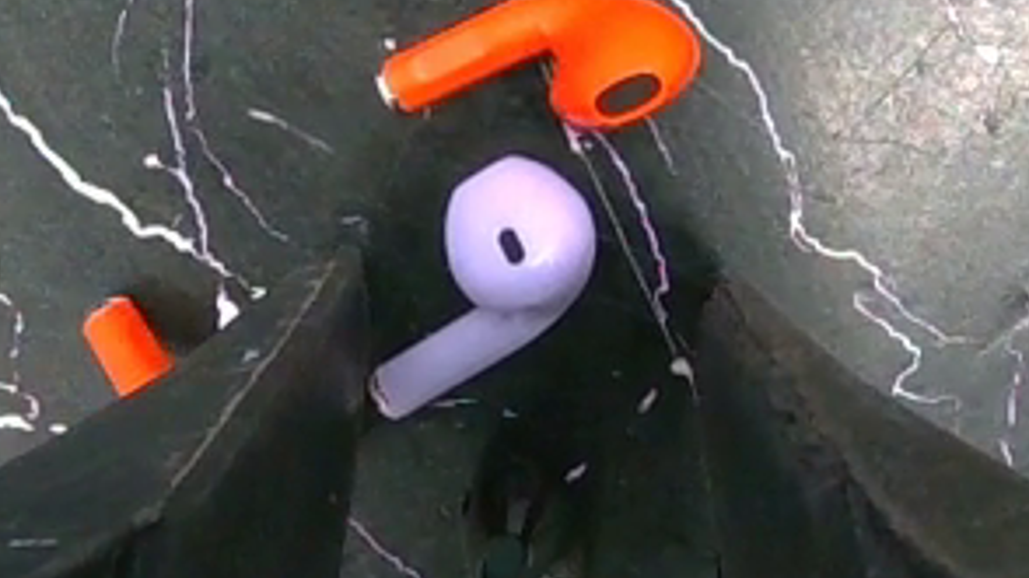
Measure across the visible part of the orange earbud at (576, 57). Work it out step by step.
Actual span ≈ 3.1 cm
Opposite edges: (393, 57), (698, 57)
Span in pixels = 698 − 393 = 305 px
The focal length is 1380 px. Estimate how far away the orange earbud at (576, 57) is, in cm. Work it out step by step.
Depth = focal length × actual span / span in pixels = 1380 × 3.1 / 305 = 14.0 cm
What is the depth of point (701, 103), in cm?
14.7
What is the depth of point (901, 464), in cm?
8.9
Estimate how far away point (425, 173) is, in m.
0.149
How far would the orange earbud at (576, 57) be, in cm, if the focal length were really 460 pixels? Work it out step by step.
Depth = focal length × actual span / span in pixels = 460 × 3.1 / 305 = 4.7 cm
